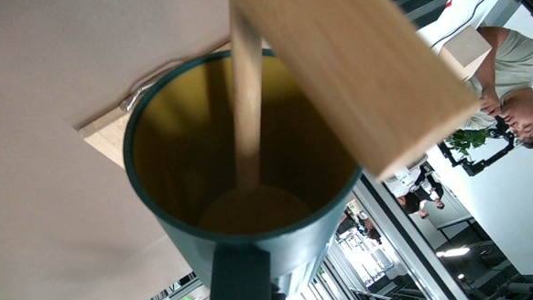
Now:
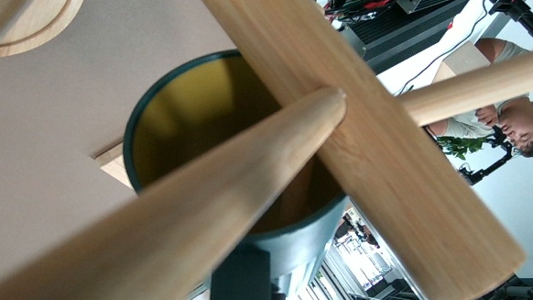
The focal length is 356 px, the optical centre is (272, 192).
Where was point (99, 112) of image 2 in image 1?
[79, 78]
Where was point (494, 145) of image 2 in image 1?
[496, 135]
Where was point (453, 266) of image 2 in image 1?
[390, 110]
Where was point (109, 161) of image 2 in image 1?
[93, 133]
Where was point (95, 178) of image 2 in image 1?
[81, 152]
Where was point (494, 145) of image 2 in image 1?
[495, 135]
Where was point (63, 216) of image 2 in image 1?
[49, 192]
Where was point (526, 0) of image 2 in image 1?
out of view
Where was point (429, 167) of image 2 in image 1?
out of view
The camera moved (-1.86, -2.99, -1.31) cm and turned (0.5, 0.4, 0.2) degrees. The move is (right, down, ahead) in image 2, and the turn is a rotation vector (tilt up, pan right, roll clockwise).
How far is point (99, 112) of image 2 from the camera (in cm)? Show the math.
Same point in image 1: (79, 78)
Lens distortion: small
Corrected for the turn = (79, 78) rotated by (-0.5, -0.4, -0.2) degrees = (76, 82)
Shift in y = 82 - 112 = -30 px
Pixels from centre = 82 - 192 = -110 px
Depth = (focal length * move down - pixels from centre * move ahead) / shift = (356 * (-2.99) - (-110) * (-1.31)) / (-30) = (-1064.44 - 144.1) / (-30) = -1208.54 / (-30) = 40.3 cm
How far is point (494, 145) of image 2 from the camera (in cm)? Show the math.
Same point in image 1: (496, 135)
Lens distortion: small
Corrected for the turn = (496, 135) rotated by (-0.5, -0.4, -0.2) degrees = (492, 138)
Shift in y = 138 - 145 = -7 px, too small to triangulate
Depth by eye: about 157.0 cm
